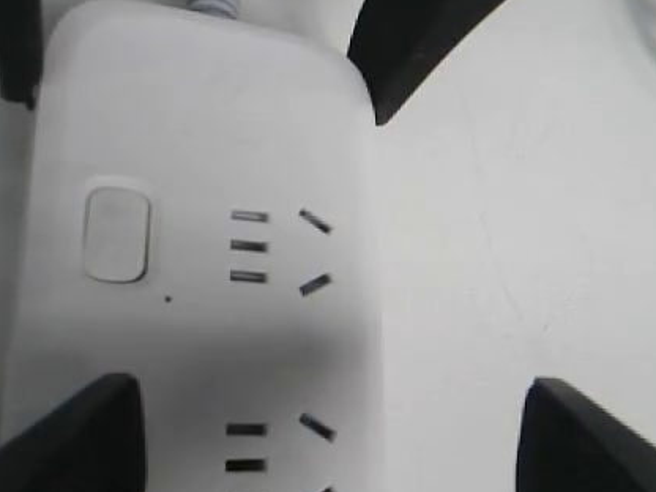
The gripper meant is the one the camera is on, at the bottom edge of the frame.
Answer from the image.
[INFO] end-effector offset to the power strip seen at (196, 246): 1.0 inches to the left / 0.9 inches up / 1.6 inches forward
